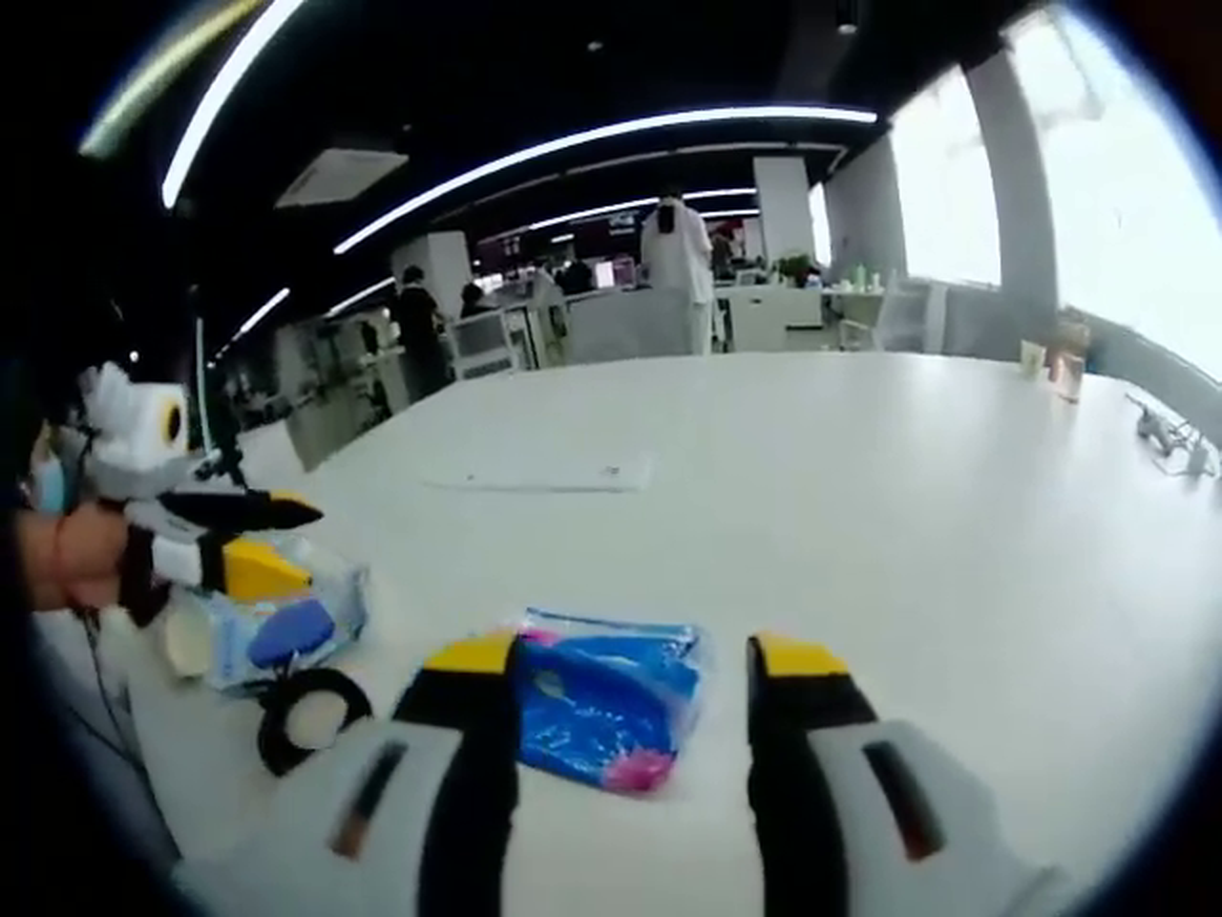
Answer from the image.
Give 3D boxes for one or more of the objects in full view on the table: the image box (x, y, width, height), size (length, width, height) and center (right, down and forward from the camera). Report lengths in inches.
1. blue plastic packet: [516, 609, 192, 184], [5.1, 4.3, 1.4], [-0.6, 4.9, 7.8] in

